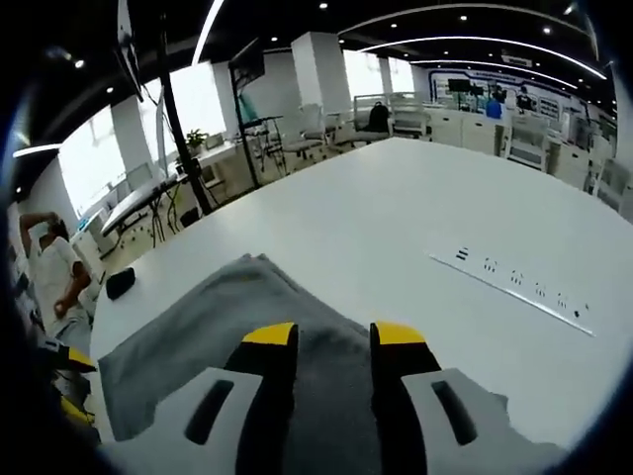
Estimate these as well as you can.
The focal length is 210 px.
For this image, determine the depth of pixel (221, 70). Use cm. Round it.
Somewhere near 297 cm.
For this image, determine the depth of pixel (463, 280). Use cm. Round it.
Somewhere near 20 cm.
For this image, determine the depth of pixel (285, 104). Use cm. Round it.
Somewhere near 402 cm.
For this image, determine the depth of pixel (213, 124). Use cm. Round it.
Somewhere near 334 cm.
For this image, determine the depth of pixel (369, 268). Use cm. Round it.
Somewhere near 24 cm.
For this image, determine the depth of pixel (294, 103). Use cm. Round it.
Somewhere near 412 cm.
